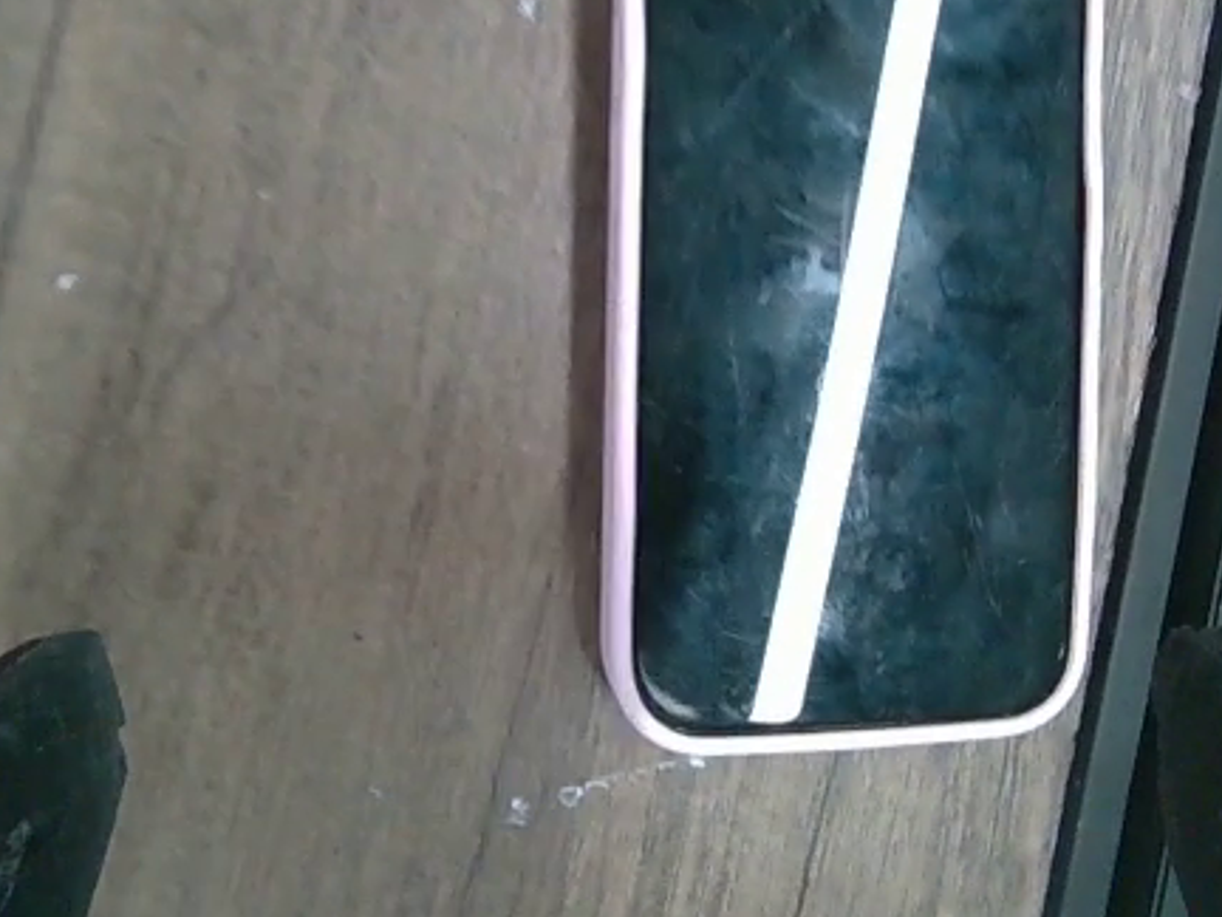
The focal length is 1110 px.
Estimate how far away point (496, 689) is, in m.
0.167
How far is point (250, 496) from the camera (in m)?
0.160
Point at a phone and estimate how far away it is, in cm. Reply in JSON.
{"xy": [855, 216], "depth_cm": 16.5}
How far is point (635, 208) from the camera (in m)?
0.159
